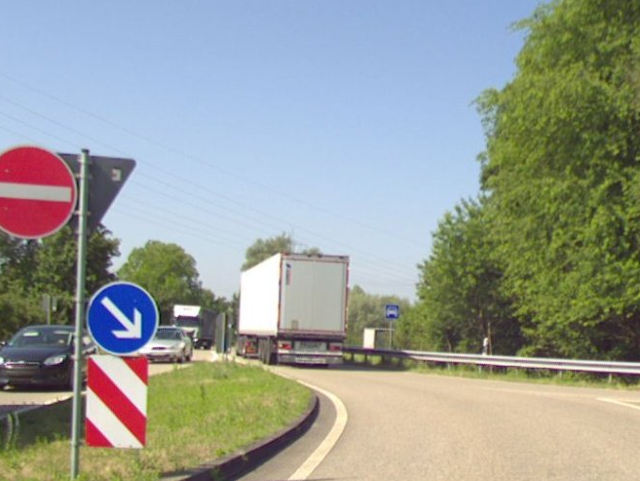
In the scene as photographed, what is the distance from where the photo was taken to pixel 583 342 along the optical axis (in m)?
37.6

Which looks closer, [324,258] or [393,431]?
[393,431]

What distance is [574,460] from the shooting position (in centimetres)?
1070

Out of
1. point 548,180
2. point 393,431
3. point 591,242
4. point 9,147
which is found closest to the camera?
point 9,147

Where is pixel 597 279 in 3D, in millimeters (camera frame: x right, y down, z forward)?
(9429, 1295, 32330)

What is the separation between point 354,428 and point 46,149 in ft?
24.0

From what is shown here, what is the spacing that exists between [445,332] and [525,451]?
38.4 metres

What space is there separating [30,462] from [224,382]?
13.5 metres

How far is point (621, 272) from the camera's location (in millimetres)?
32412

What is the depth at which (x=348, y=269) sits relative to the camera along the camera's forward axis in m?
34.1

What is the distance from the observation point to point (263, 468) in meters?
9.84

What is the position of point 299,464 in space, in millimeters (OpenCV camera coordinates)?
(-201, 2309, 10183)

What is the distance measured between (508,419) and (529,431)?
1.97 meters

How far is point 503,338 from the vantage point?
46.2 metres

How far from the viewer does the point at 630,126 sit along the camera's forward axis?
115 ft

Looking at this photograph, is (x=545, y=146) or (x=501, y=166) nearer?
(x=545, y=146)

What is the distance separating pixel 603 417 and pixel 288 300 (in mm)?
18232

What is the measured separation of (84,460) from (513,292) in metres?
35.8

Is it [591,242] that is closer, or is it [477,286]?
[591,242]

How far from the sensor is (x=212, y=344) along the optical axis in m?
8.13

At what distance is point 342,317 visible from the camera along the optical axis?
111 ft

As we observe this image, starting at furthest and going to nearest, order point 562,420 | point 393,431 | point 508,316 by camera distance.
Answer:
1. point 508,316
2. point 562,420
3. point 393,431

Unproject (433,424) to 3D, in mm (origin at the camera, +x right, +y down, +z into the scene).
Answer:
(1777, 2772, 14784)
